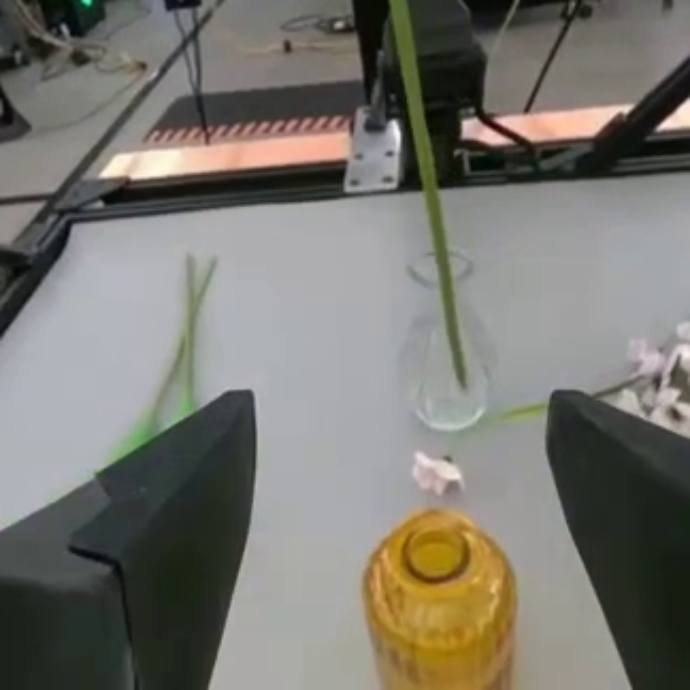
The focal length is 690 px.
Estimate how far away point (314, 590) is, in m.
0.35
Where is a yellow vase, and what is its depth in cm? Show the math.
Position in the image: (437, 571)
Edge pixels: (365, 599), (516, 599)
Apparent size = 516 - 365 = 151 px
Physical size ≈ 5.8 cm
Depth = focal length * physical size / apparent size = 690 * 5.8 / 151 = 26.5 cm
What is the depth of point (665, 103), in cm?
57.8
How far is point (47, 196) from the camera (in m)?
2.74
